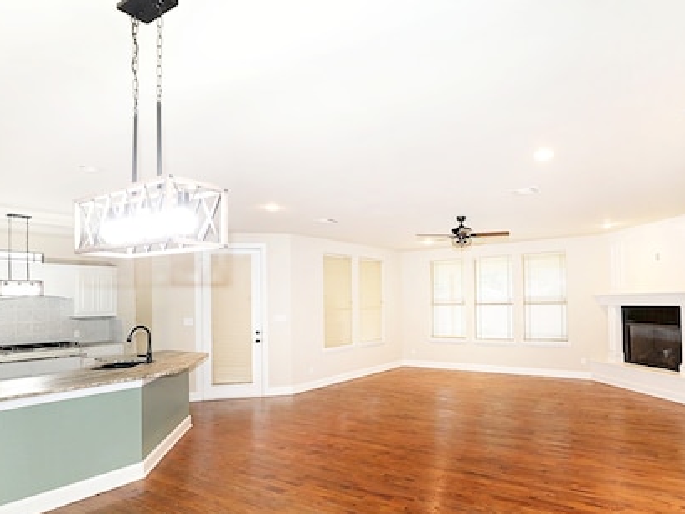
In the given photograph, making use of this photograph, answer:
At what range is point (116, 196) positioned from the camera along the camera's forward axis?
2739mm

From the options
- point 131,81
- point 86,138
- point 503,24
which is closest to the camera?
point 503,24

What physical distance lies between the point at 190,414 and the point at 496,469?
4.01 m

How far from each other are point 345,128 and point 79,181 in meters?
2.95

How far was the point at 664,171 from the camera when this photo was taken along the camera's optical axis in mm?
3635

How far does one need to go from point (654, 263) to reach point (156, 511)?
275 inches

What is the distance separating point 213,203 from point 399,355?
7561mm

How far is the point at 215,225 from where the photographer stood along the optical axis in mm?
2712

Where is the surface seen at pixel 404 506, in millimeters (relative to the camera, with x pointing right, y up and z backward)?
(462, -1832, -2985)

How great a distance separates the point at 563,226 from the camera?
6426mm

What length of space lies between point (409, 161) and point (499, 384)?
201 inches

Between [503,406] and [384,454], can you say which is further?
[503,406]

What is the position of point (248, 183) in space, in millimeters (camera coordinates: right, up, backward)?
(-862, 694, -4428)

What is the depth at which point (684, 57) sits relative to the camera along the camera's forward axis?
6.38 ft

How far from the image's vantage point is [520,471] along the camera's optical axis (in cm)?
344

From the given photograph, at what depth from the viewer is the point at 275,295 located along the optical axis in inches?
285

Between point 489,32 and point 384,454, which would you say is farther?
point 384,454

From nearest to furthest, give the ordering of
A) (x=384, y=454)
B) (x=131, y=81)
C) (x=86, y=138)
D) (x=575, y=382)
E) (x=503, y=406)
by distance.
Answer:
(x=131, y=81) < (x=86, y=138) < (x=384, y=454) < (x=503, y=406) < (x=575, y=382)

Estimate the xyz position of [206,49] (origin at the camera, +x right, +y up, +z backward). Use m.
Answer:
(-0.61, 0.96, -2.21)

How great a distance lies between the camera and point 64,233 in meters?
7.24

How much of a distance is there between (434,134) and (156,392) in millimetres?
3554

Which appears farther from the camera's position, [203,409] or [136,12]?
[203,409]

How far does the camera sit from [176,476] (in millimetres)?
3898
